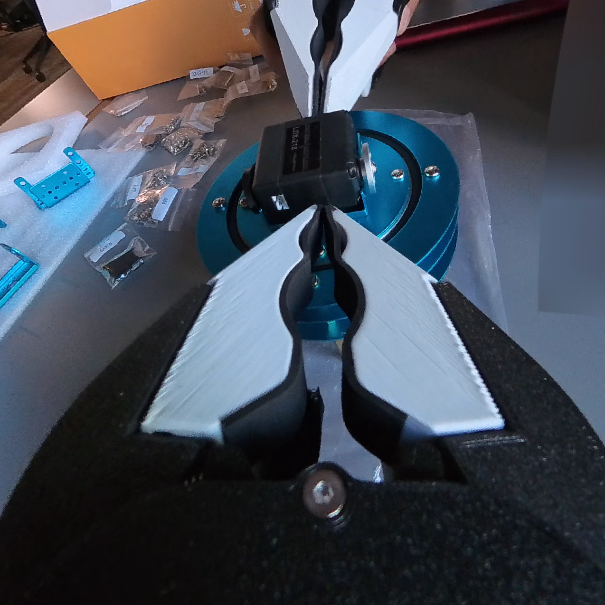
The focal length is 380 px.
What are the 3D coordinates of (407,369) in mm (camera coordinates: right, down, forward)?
(21, 12, 75)

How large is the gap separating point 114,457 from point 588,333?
0.643ft

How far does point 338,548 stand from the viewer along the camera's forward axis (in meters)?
0.05

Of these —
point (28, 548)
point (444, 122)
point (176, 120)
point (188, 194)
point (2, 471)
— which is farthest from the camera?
point (176, 120)

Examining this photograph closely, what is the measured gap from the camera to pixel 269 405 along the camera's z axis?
72mm

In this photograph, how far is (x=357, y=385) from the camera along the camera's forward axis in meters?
0.07

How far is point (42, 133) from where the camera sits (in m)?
0.45

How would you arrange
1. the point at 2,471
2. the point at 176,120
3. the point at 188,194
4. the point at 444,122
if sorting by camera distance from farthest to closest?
the point at 176,120, the point at 188,194, the point at 444,122, the point at 2,471

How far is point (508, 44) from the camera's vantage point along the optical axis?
11.69 inches

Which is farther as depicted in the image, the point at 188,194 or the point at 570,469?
the point at 188,194

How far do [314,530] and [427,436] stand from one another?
24 mm

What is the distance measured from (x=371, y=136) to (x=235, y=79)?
0.980 ft

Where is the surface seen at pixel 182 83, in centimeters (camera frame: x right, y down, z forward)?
(-14.4, -26.8, 44.1)

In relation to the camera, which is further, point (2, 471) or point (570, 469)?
point (2, 471)

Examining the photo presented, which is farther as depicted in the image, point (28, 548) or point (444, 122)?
point (444, 122)

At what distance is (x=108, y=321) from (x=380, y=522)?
25.9 centimetres

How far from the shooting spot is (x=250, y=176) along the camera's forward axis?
0.531 feet

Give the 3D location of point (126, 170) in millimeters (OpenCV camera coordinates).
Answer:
(-166, -129, 363)

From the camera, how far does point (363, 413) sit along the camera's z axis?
7.6 centimetres

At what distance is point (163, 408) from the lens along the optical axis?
72mm

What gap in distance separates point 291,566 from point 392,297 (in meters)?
0.06

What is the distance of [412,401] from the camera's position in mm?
70
